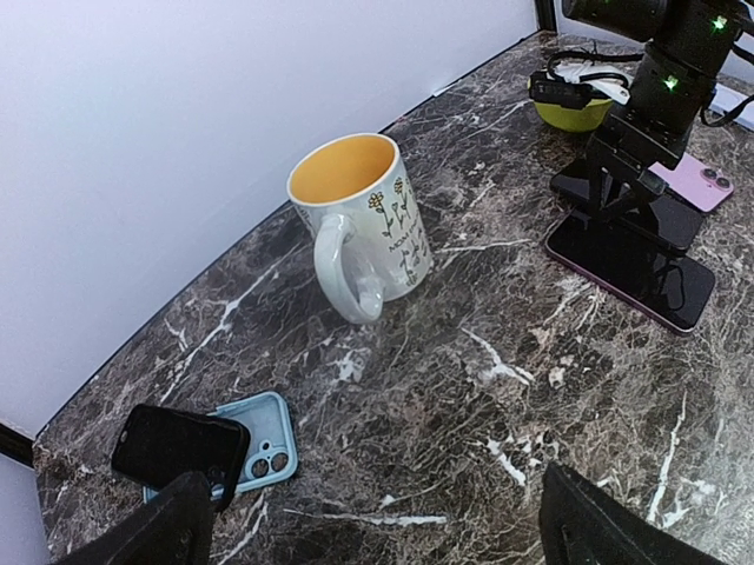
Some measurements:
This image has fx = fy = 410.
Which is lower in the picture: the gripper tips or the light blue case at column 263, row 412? The gripper tips.
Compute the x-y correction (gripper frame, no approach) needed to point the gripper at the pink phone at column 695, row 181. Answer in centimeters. 32.5 cm right, 5.8 cm up.
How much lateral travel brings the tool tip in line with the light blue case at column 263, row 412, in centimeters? 8.8 cm left.
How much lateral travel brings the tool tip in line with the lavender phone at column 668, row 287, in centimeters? 23.2 cm right.
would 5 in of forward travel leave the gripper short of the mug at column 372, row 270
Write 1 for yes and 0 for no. 1
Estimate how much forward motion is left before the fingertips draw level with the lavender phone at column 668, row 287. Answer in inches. 6.7 in.
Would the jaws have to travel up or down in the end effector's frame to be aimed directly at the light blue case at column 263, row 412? Down.
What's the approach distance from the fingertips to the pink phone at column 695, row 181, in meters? 0.258 m.
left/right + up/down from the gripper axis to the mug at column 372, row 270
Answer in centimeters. 0.1 cm right, 2.8 cm down.
